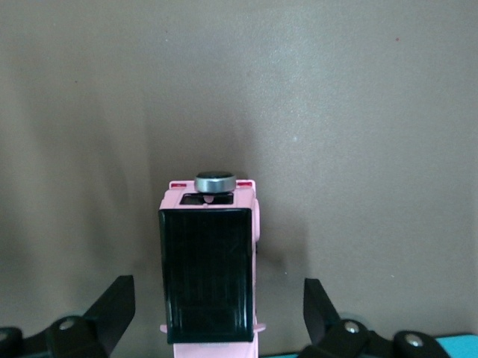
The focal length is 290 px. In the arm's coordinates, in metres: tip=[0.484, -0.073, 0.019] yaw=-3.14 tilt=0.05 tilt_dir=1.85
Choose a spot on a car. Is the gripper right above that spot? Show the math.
Car: at (208, 276)
Spot straight below the gripper: (221, 285)
Gap right in the picture ≈ -0.005 m
Gap up in the picture ≈ 0.019 m
Picture right, in the arm's axes = (cos(yaw), sin(yaw)) = (cos(-3.14), sin(-3.14)) = (-1.000, -0.002)
Picture up, in the arm's axes = (-sin(yaw), cos(yaw)) = (0.002, -1.000)
Move = gap right × picture right + gap up × picture up = -0.005 × (-1.000, -0.002) + 0.019 × (0.002, -1.000) = (0.005, -0.019) m
Goal = tip + move = (0.484, -0.073) + (0.005, -0.019) = (0.489, -0.092) m
Distance to move = √(0.005² + (-0.019)²) = 0.01965 m
Lined up (within 0.02 m)? 0.01965 < 0.02, so yes
